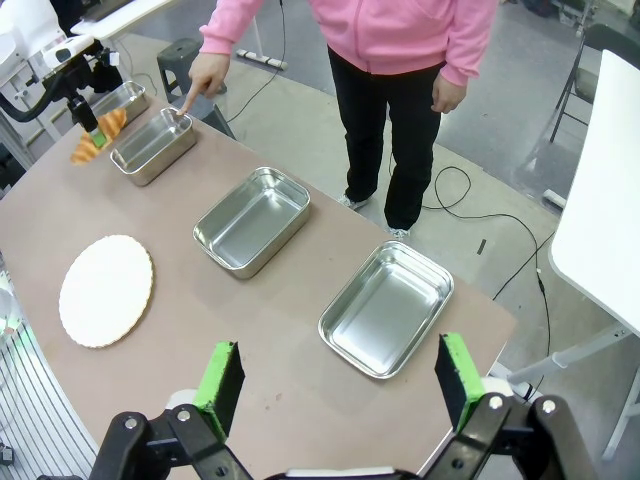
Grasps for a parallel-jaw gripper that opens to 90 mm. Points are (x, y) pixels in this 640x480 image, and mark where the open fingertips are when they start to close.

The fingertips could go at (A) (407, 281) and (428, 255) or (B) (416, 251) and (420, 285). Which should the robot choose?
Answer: A

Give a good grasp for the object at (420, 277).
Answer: [[345, 273], [369, 294]]

